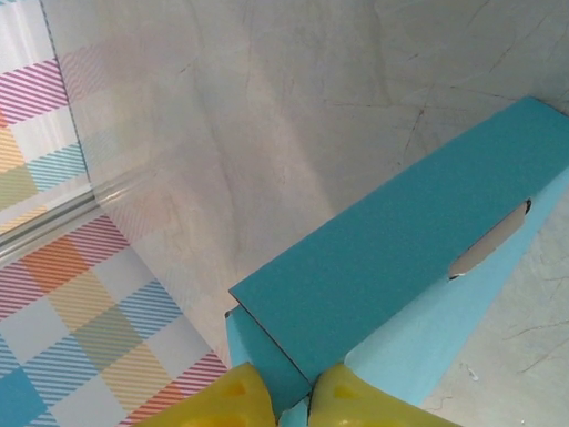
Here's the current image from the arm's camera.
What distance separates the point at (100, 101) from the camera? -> 509 mm.
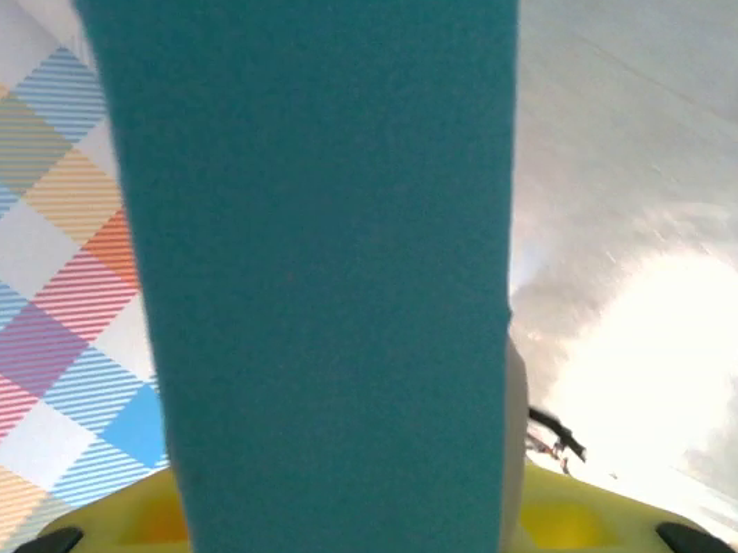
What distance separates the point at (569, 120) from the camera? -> 161 mm.
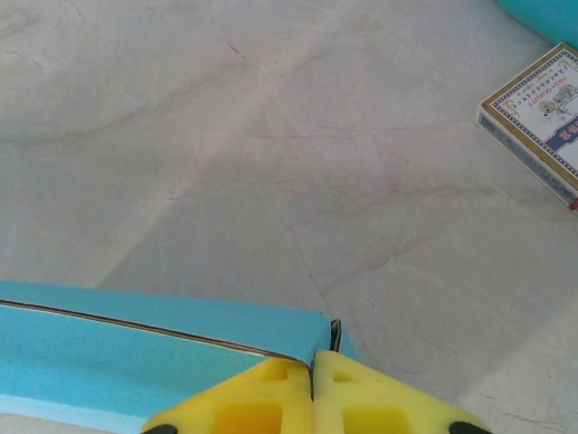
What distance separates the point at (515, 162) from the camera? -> 233 mm.
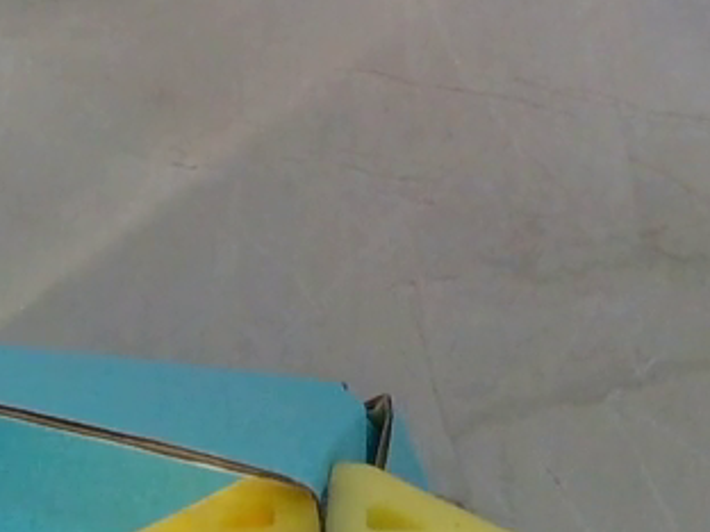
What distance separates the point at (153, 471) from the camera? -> 96 mm.
